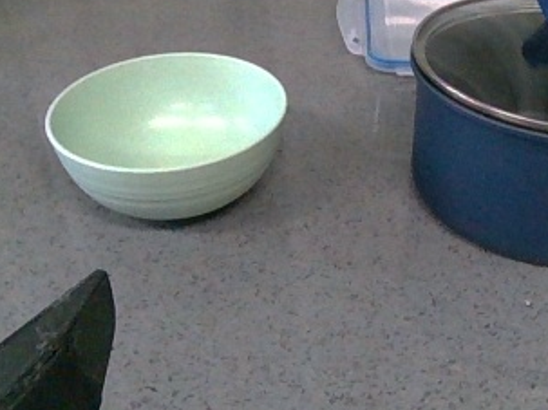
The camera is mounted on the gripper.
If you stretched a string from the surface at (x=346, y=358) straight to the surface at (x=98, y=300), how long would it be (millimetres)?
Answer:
253
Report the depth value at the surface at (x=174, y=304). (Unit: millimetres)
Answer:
372
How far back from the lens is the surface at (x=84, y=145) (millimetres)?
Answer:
433
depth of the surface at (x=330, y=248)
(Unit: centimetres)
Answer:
40.0
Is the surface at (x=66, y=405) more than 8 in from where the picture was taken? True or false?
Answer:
False.
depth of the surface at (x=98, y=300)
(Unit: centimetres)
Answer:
9.8
